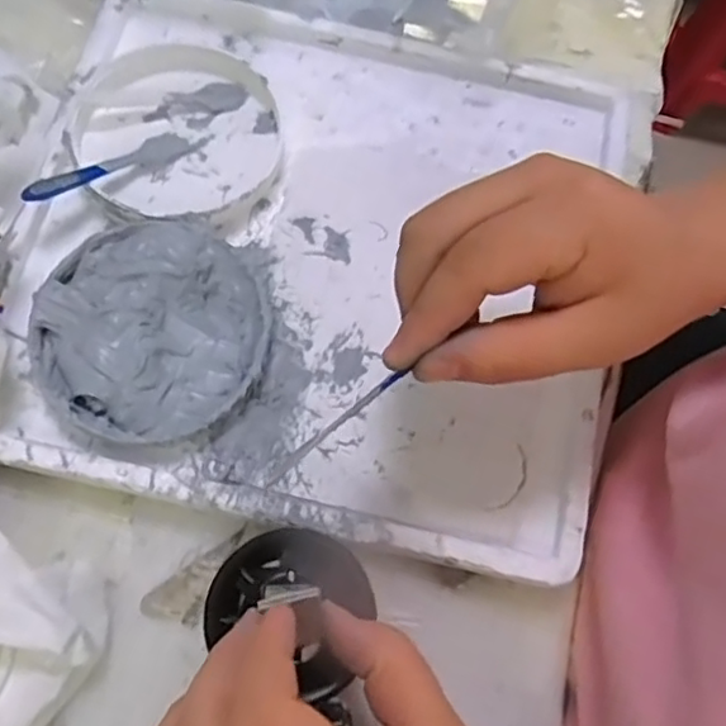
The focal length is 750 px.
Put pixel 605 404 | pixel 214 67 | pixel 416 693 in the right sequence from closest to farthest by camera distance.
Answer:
pixel 416 693 < pixel 605 404 < pixel 214 67

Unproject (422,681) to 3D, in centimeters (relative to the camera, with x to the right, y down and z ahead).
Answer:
(1.9, 10.0, 23.7)

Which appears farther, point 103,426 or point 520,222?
point 103,426

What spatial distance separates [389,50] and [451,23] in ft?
0.127

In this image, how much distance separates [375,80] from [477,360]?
0.208 m

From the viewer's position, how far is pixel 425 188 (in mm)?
371

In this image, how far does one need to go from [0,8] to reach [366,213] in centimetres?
24.1

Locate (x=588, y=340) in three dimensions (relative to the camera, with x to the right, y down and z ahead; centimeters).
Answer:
(7.4, -0.7, 24.6)

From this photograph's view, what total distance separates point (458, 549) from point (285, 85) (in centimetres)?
24.4

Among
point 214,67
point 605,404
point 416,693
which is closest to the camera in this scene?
point 416,693

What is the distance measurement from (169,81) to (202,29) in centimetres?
3.7

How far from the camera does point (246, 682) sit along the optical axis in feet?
0.700

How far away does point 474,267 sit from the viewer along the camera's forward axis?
0.234 m

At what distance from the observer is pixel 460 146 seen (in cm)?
38.1

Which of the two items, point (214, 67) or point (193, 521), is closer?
point (193, 521)

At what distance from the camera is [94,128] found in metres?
0.369

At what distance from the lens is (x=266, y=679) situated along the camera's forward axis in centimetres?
20.8

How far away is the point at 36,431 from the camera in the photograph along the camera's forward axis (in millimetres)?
316

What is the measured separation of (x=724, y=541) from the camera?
0.234 metres

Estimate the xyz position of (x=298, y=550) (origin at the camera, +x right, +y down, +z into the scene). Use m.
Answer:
(-0.023, 0.067, 0.269)

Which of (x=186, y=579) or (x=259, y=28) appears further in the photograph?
(x=259, y=28)

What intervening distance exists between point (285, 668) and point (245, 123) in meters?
0.262

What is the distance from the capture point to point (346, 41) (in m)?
0.389
